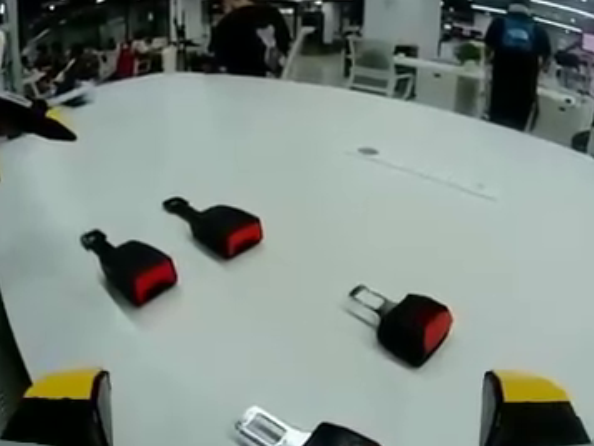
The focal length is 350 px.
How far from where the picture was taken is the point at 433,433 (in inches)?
7.72

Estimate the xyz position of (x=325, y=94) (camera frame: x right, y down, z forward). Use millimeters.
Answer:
(98, -435, 1133)

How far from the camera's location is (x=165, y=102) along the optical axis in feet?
3.476

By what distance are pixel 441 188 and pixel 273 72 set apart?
1250 mm

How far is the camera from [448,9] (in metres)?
4.381

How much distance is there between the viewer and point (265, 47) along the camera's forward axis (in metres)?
1.519

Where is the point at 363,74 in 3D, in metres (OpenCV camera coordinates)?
(0.544, -1.201, 2.638)

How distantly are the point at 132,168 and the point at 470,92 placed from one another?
2.774 m

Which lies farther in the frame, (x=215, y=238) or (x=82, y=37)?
(x=82, y=37)

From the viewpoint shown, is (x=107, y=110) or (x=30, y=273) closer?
(x=30, y=273)

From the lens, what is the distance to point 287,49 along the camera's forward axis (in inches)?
62.44

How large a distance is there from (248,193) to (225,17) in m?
1.366

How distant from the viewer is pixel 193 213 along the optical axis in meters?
0.407

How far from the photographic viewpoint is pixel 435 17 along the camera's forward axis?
13.285 feet

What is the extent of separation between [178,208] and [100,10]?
255.28 inches

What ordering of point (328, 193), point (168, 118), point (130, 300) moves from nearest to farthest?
1. point (130, 300)
2. point (328, 193)
3. point (168, 118)

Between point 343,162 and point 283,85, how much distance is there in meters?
0.761

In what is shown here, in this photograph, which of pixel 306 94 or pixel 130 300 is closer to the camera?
pixel 130 300

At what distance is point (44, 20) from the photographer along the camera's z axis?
4.112 metres

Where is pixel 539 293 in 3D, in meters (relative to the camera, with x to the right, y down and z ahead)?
(0.277, 0.079, 0.326)

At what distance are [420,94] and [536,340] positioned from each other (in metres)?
2.839

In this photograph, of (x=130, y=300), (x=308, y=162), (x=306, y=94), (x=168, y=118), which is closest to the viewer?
(x=130, y=300)

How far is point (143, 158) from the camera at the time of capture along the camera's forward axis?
606mm
